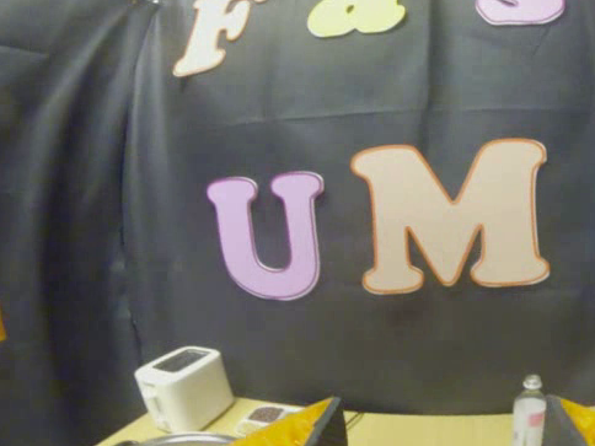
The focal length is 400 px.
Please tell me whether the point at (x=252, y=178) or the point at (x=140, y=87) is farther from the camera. The point at (x=140, y=87).
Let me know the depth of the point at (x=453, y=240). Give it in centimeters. Approximately 70.9 cm.
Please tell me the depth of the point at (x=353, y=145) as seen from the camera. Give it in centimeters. Approximately 80.0 cm.
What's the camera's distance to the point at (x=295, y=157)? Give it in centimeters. Approximately 84.5 cm.
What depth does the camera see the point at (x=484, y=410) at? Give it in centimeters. Approximately 68.9 cm.
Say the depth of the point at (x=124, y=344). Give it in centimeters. Approximately 91.5 cm.
